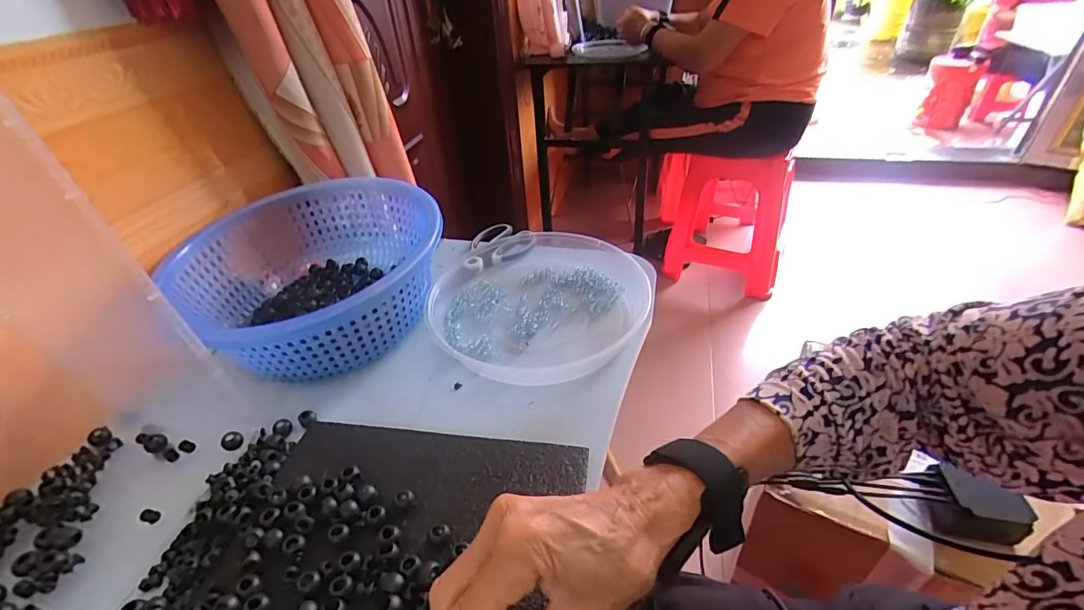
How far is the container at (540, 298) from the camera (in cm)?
51.5
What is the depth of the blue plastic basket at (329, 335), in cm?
50.6
